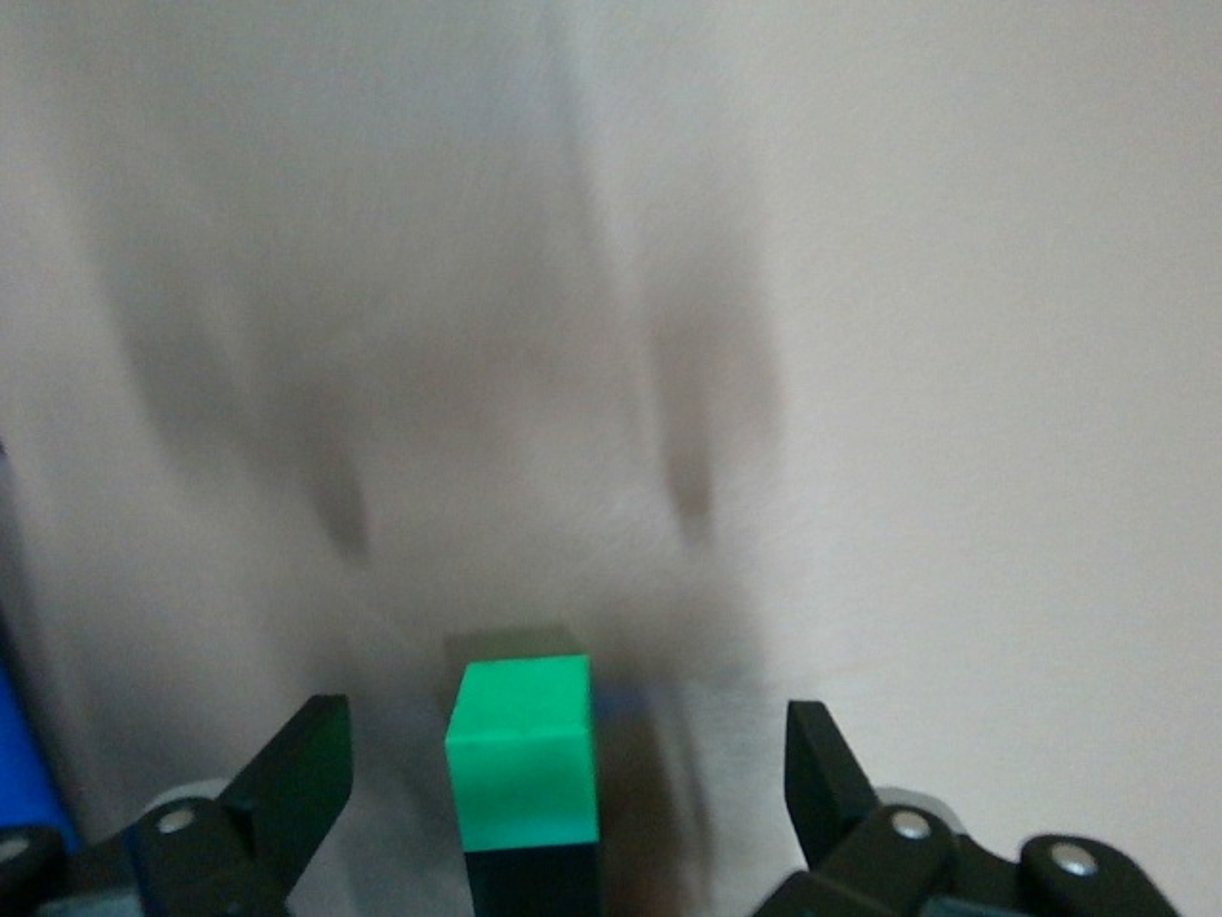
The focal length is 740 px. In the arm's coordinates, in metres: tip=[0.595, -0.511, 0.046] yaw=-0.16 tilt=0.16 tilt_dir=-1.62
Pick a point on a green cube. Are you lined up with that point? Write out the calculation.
Green cube: pixel (520, 740)
Where the gripper would land: (570, 746)
Error right in the picture ≈ -0.011 m
Error up in the picture ≈ 0.004 m
Picture right, in the arm's axes = (cos(yaw), sin(yaw)) = (cos(-0.16), sin(-0.16)) = (0.987, -0.159)
Picture up, in the arm's axes = (-sin(yaw), cos(yaw)) = (0.159, 0.987)
Move = error right × picture right + error up × picture up = -0.011 × (0.987, -0.159) + 0.004 × (0.159, 0.987) = (-0.010, 0.006) m
Target = tip + move = (0.595, -0.511) + (-0.010, 0.006) = (0.585, -0.505) m
Length of the move = √((-0.010)² + 0.006²) = 0.012 m
Lined up (within 0.02 m)? 0.012 < 0.02, so yes
